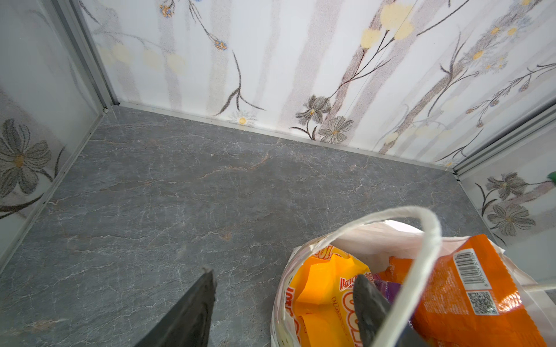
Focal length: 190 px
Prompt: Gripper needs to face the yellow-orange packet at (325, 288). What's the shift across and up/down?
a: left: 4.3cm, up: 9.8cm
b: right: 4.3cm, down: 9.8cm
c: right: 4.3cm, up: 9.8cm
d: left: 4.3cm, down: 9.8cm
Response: b

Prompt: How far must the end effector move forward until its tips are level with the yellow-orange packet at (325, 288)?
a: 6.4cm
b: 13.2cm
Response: a

